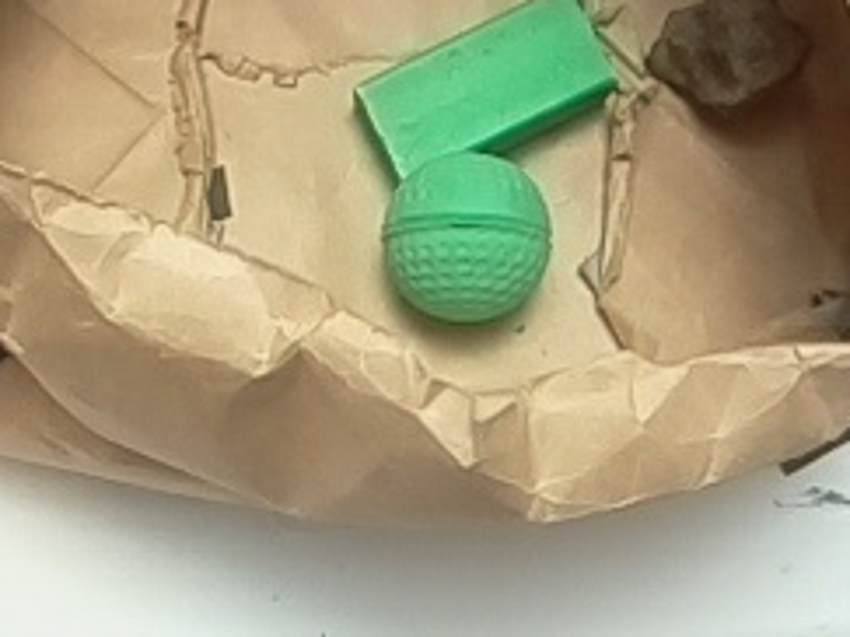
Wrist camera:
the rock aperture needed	1.2 inches
